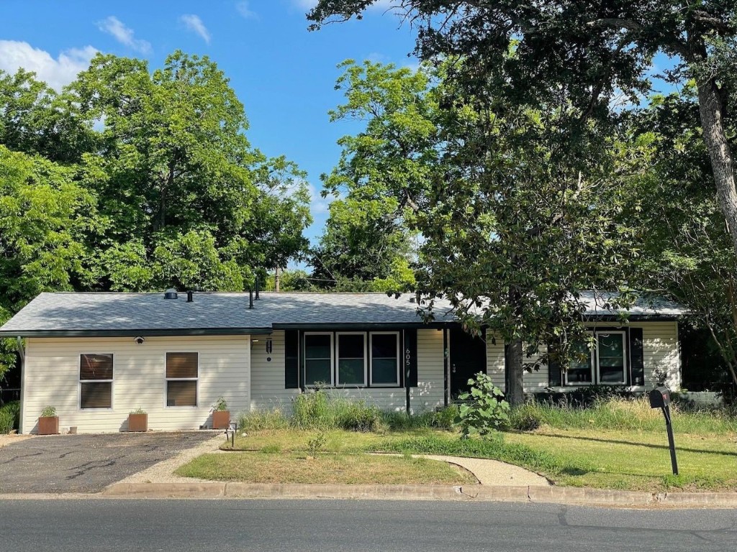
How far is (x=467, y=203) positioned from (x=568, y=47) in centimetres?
460

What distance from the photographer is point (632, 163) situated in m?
18.7

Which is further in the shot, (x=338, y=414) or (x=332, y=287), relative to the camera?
(x=332, y=287)

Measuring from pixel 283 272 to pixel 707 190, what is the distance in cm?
3515

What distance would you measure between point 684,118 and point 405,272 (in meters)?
16.9

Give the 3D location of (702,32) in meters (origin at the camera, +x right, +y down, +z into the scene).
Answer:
(5.56, -4.06, 11.95)

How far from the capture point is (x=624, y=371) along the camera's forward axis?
20.8 metres

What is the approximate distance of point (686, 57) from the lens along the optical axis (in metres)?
12.3

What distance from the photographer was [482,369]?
67.2 ft

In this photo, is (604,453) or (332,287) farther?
(332,287)

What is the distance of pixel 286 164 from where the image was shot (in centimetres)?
3453

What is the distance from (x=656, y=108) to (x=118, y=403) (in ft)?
46.9

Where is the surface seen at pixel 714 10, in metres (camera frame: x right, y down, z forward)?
(5.45, -4.19, 11.30)

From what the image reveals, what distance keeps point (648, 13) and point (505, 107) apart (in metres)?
4.30

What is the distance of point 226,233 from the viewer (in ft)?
103

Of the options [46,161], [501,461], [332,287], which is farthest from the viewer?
[332,287]

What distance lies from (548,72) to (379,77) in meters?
19.2

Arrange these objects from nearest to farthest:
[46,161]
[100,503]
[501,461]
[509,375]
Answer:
1. [100,503]
2. [501,461]
3. [509,375]
4. [46,161]

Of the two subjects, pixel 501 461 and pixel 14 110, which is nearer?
pixel 501 461

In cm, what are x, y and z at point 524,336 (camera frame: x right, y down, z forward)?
(341, 132, 1570)

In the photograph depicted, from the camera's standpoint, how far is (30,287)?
21.5 m

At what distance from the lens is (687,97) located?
14719 millimetres

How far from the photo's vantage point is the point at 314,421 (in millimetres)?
16391
